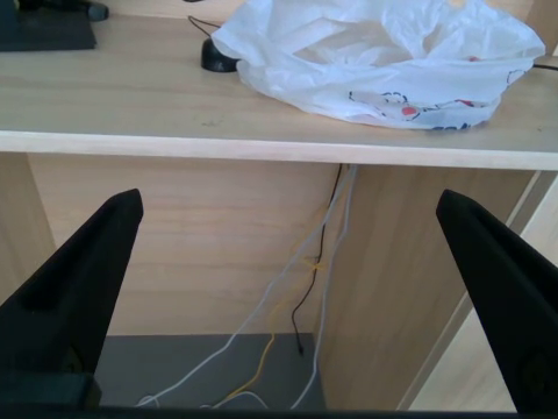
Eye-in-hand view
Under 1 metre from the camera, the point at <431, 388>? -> yep
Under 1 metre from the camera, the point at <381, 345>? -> yep
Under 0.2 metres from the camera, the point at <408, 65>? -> nope
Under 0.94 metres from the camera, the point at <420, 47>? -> yep
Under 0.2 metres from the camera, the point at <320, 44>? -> nope
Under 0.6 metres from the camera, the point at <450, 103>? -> yep
